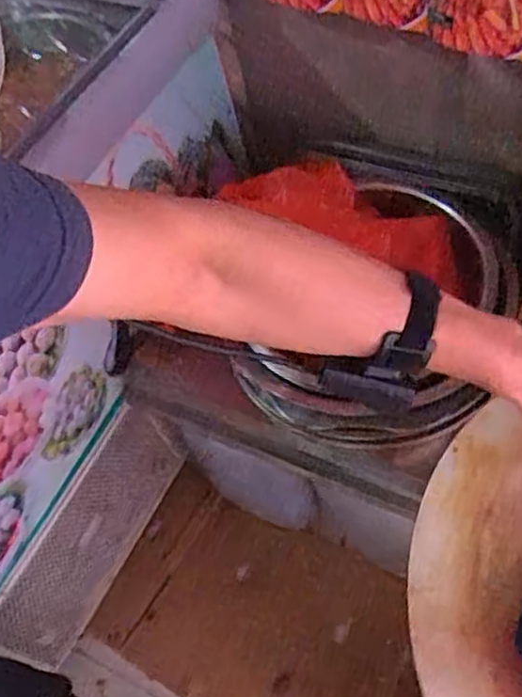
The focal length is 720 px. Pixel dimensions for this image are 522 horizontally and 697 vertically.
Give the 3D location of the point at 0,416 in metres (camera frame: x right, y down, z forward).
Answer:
(-0.341, 0.088, 0.970)

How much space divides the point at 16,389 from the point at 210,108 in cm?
53.5

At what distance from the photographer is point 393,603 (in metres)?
1.28

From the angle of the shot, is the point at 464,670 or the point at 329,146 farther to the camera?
the point at 329,146

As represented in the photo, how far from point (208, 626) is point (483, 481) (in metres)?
0.91

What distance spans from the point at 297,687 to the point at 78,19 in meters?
1.19

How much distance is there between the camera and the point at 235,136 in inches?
46.58

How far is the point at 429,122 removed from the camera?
1.03 metres

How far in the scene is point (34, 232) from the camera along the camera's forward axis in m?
0.33

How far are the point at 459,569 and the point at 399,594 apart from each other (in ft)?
2.63

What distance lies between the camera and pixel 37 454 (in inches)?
41.85

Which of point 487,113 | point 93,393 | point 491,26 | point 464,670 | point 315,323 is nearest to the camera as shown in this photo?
point 315,323

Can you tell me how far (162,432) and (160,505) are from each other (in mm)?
187

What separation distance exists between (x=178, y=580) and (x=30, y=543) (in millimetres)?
371

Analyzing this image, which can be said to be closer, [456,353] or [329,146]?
[456,353]

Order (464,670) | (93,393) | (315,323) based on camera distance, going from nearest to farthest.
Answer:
(315,323) → (464,670) → (93,393)

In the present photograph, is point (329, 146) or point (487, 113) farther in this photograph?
point (329, 146)

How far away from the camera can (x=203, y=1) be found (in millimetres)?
1060

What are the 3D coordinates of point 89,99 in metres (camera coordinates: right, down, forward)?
(-0.308, -0.451, 1.295)

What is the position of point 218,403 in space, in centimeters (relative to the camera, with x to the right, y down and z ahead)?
(-6.2, 8.1, 107.5)

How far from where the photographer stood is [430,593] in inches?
21.23

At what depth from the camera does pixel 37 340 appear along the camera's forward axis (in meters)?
0.97

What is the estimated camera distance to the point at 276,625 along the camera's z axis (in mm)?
1329
